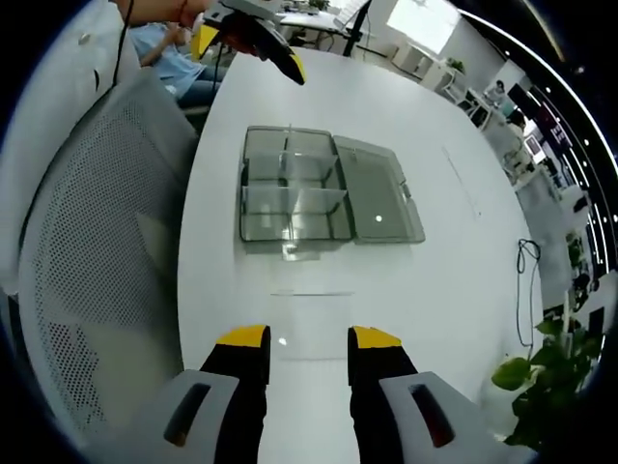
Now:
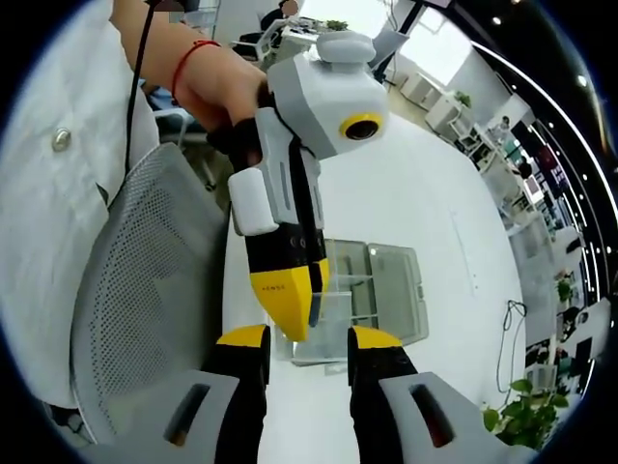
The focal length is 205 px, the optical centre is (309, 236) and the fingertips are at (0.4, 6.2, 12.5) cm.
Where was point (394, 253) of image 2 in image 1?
[369, 153]
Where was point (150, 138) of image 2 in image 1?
[133, 65]
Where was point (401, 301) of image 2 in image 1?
[384, 203]
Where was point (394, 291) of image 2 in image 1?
[374, 192]
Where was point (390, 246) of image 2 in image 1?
[363, 143]
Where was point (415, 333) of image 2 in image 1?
[408, 235]
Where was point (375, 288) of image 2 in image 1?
[345, 176]
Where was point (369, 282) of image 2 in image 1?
[337, 169]
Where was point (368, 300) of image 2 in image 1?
[338, 185]
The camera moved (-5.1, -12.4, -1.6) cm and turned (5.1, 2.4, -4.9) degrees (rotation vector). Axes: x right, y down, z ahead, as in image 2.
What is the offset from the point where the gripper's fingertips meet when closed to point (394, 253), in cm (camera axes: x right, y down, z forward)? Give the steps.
Match in image 1: (369, 153)
Lens distortion: too large to triangulate
Depth ≈ 32.2 cm
Right of the camera ≈ 14.2 cm
Down from the camera ≈ 2.9 cm
Offset = (right, down, depth) - fingertips = (14.2, 2.9, 32.2) - (0.4, 6.2, 12.5) = (13.8, -3.3, 19.7) cm
Between the fingers? no
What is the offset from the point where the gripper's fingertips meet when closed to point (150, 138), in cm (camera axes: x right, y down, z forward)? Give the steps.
Match in image 1: (133, 65)
Lens distortion: too large to triangulate
Depth ≈ 13.4 cm
Right of the camera ≈ -15.3 cm
Down from the camera ≈ -9.4 cm
Offset = (right, down, depth) - fingertips = (-15.3, -9.4, 13.4) - (0.4, 6.2, 12.5) = (-15.7, -15.6, 0.9) cm
Between the fingers? no
